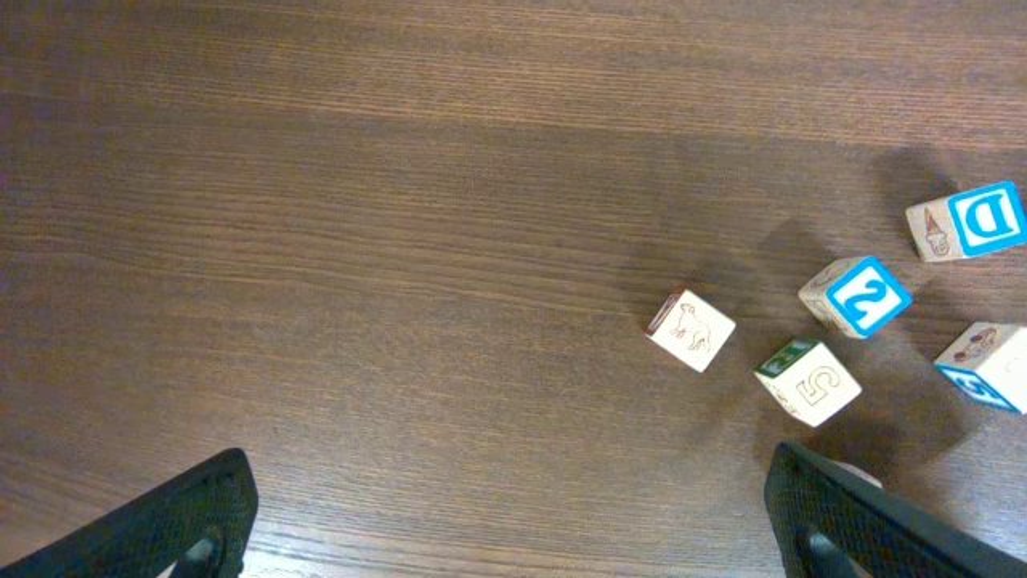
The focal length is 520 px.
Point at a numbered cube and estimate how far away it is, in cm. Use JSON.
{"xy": [854, 296], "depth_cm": 25.0}
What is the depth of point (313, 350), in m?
0.313
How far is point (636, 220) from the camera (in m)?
0.293
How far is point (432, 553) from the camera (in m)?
0.303
